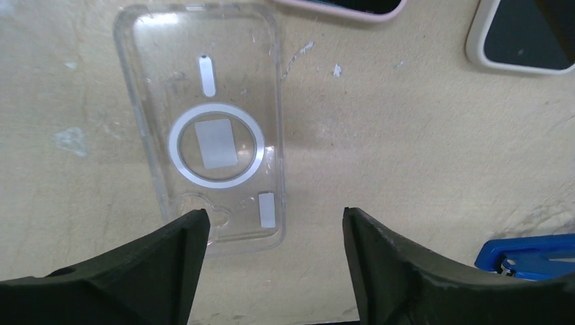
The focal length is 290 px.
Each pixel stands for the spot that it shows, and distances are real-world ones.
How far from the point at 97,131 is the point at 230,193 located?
0.083 meters

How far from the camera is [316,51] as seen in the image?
0.514 feet

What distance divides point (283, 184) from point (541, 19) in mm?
172

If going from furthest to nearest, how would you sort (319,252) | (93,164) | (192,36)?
(319,252)
(93,164)
(192,36)

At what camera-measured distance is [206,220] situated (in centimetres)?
14.6

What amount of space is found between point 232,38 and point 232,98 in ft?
0.102

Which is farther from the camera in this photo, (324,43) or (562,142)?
(562,142)

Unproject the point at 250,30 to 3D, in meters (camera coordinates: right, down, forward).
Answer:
(-0.021, -0.068, 0.147)

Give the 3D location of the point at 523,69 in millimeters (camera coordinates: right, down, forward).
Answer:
(136, -57, 170)

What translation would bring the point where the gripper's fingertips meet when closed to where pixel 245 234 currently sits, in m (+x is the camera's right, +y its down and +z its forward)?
(-0.026, 0.025, 0.061)

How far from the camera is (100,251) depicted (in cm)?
19.6

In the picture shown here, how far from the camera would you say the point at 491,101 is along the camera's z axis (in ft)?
0.619

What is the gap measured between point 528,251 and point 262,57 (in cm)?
28.1

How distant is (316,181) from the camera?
0.196 metres

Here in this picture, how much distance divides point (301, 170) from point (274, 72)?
65 mm

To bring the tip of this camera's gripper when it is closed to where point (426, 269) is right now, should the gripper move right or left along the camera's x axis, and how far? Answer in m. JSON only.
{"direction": "right", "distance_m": 0.041}

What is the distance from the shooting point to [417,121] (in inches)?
7.37

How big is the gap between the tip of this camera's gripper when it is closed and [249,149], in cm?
4.9

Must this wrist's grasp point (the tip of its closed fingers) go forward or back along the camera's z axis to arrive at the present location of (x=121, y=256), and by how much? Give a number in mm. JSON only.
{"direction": "back", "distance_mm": 65}

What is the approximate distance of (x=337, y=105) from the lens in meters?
0.173

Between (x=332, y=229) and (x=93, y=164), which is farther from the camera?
(x=332, y=229)

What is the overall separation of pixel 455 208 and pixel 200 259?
198 millimetres

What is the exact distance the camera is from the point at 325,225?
21.7 cm

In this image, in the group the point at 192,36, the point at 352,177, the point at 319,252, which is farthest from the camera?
the point at 319,252

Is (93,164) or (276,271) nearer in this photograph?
(93,164)

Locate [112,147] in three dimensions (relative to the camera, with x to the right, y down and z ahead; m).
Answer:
(-0.101, -0.010, 0.164)

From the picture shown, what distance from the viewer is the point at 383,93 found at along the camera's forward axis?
6.86 inches
